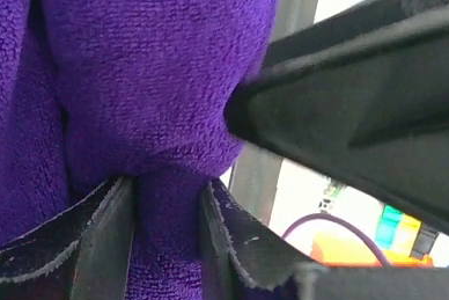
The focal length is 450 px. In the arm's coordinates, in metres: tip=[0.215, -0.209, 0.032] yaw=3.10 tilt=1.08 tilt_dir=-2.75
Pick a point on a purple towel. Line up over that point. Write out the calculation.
Purple towel: at (37, 33)
Spot straight below the gripper: (92, 151)
Offset right in the picture ≈ -0.025 m
Offset up in the picture ≈ 0.053 m
Picture right, in the arm's axes = (cos(yaw), sin(yaw)) = (cos(3.10), sin(3.10)) = (-0.999, 0.042)
Picture up, in the arm's axes = (-sin(yaw), cos(yaw)) = (-0.042, -0.999)
Move = offset right * picture right + offset up * picture up = -0.025 * (-0.999, 0.042) + 0.053 * (-0.042, -0.999) = (0.023, -0.054) m
New position = tip + move = (0.215, -0.209) + (0.023, -0.054) = (0.238, -0.263) m
Distance to move = sqrt(0.023^2 + (-0.054)^2) = 0.059 m
Lined up already (within 0.02 m)? 0.059 >= 0.02, so no
